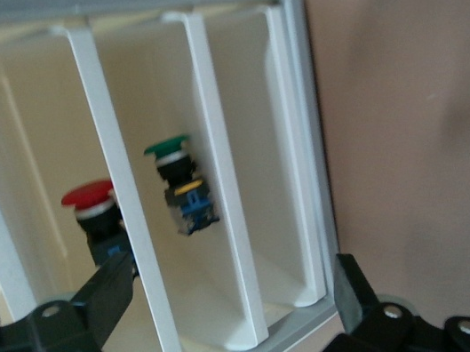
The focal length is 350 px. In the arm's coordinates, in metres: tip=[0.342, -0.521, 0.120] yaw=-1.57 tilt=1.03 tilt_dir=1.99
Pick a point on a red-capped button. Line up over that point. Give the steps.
Red-capped button: pixel (91, 194)
Spot straight below the gripper: (400, 188)
Error right in the image ~ -0.133 m
Error up in the image ~ -0.012 m
Image right, in the arm's axes = (cos(yaw), sin(yaw)) = (cos(-1.57), sin(-1.57)) = (0.001, -1.000)
Image up, in the arm's axes = (-sin(yaw), cos(yaw)) = (1.000, 0.001)
Move = error right * image right + error up * image up = -0.133 * (0.001, -1.000) + (-0.012) * (1.000, 0.001) = (-0.012, 0.133) m
Target = tip + move = (0.342, -0.521) + (-0.012, 0.133) = (0.330, -0.388) m
Distance to move = sqrt((-0.012)**2 + 0.133**2) = 0.134 m
Already lined up (within 0.02 m)? 0.134 >= 0.02, so no
